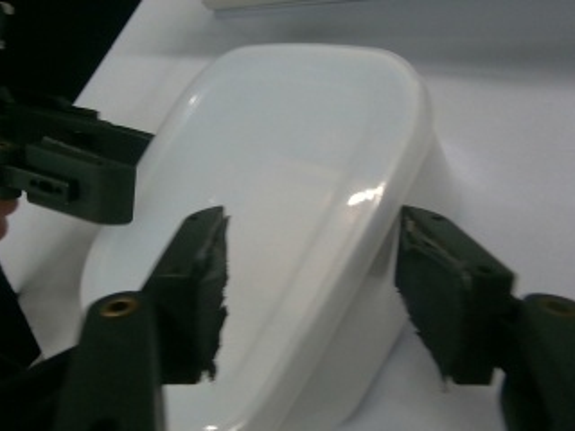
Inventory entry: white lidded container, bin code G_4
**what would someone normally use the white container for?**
storing food or small items

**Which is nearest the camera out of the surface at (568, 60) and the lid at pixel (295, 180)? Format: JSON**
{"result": "lid at pixel (295, 180)"}

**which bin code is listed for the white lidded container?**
The white lidded container is listed under bin code G_4.

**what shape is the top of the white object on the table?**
It's a rectangle with rounded corners.

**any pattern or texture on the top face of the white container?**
No pattern, it's plain and smooth with a slight gloss.

